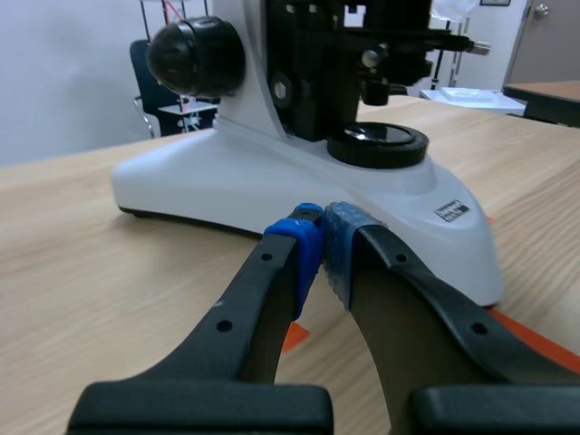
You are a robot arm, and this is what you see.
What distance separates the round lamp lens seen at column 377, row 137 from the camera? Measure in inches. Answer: 9
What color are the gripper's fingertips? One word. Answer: Blue
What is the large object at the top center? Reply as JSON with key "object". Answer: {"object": "microscope"}
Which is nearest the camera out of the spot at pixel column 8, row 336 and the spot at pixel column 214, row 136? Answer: spot at pixel column 8, row 336
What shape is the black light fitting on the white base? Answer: Round, like a short cylinder
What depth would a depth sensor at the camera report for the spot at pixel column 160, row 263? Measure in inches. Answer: 10
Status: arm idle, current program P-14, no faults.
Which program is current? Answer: The current program is P-14.
